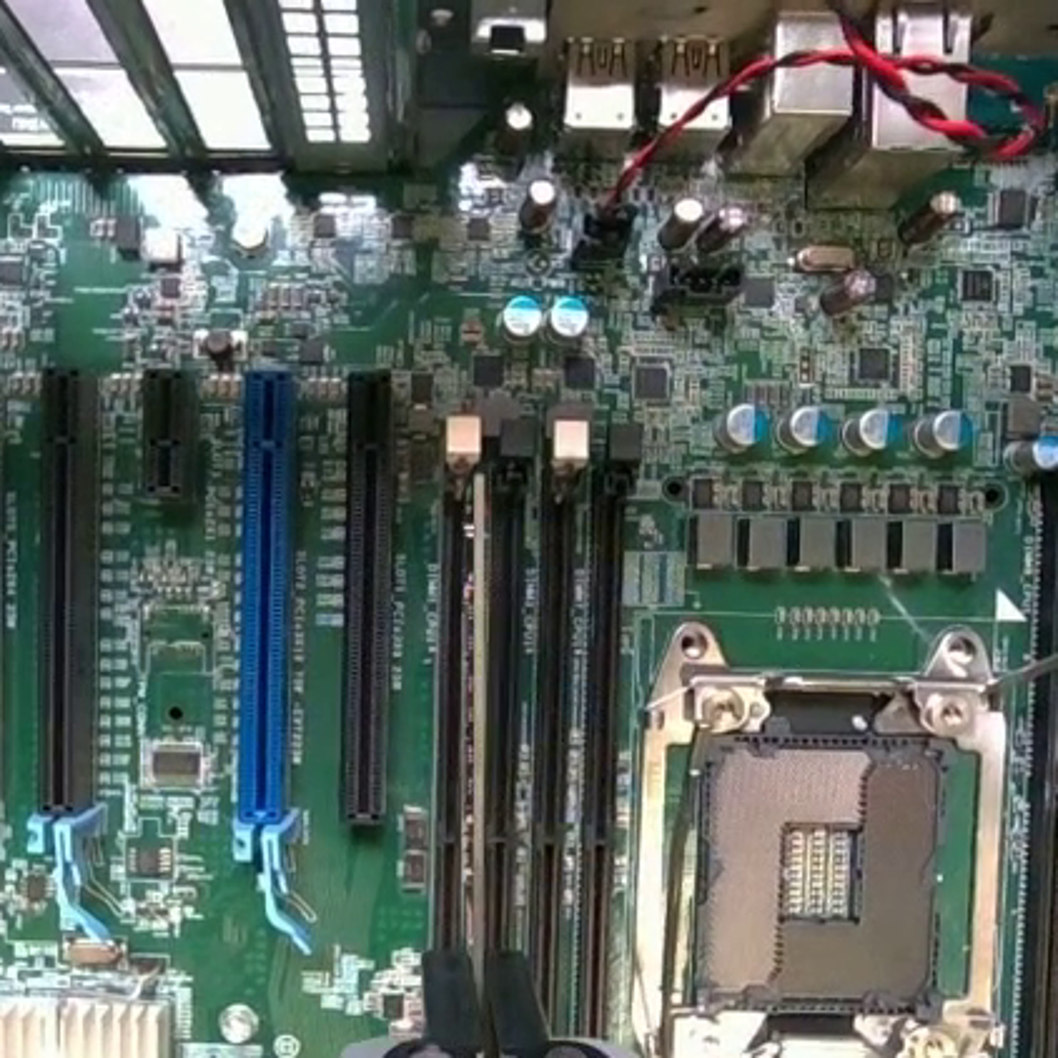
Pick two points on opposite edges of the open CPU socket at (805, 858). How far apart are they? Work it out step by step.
True size ≈ 7.7 cm
Endpoints: (638, 855), (1001, 862)
Size in pixels = sqrt((1001 - 638)^2 + (862 - 855)^2) = 363 px
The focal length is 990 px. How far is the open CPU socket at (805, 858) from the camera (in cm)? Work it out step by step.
Depth = focal length * true size / size in pixels = 990 * 7.7 / 363 = 21.0 cm
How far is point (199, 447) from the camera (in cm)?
20.5
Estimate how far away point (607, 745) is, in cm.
20.5
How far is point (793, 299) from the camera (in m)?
0.20
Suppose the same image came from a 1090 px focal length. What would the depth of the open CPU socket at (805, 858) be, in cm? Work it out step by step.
Depth = focal length * true size / size in pixels = 1090 * 7.7 / 363 = 23.1 cm
